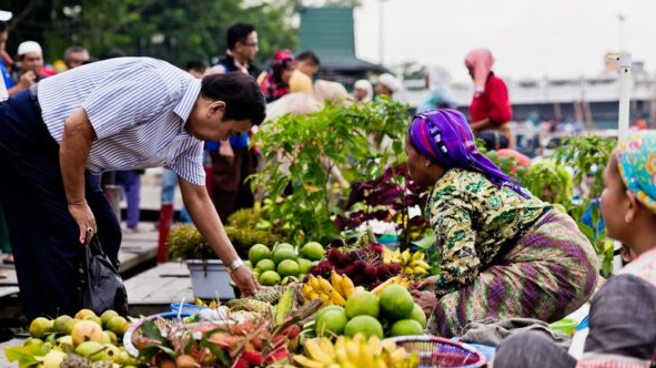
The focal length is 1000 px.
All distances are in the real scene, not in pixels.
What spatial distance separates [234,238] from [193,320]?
301 centimetres

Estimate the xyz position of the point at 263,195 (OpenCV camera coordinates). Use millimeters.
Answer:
(-564, 102, 8762)

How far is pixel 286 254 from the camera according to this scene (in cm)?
576

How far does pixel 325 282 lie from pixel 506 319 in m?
0.95

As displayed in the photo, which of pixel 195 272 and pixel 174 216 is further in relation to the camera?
pixel 174 216

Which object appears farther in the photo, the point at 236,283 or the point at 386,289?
the point at 236,283

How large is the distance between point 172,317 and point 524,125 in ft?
164

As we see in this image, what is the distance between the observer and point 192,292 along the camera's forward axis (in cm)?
694

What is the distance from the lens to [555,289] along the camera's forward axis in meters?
4.47

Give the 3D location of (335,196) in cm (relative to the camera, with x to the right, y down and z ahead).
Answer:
(6, 9, 728)

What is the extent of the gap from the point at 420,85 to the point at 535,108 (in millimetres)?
15256

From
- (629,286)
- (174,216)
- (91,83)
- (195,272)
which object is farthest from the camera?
(174,216)

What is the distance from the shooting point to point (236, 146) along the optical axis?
30.2 ft

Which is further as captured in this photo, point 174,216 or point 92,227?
point 174,216

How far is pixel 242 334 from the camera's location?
3.34 meters

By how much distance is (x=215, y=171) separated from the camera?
29.4 feet

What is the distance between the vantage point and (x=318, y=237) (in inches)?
254

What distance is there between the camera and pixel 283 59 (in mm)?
10350

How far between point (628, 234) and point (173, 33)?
124 feet

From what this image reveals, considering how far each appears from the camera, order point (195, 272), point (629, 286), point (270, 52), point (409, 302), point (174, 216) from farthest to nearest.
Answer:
1. point (270, 52)
2. point (174, 216)
3. point (195, 272)
4. point (409, 302)
5. point (629, 286)

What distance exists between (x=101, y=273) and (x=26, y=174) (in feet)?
1.96

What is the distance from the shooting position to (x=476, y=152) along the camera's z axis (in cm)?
457

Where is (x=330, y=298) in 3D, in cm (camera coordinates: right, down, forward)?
(1, 53, 461)
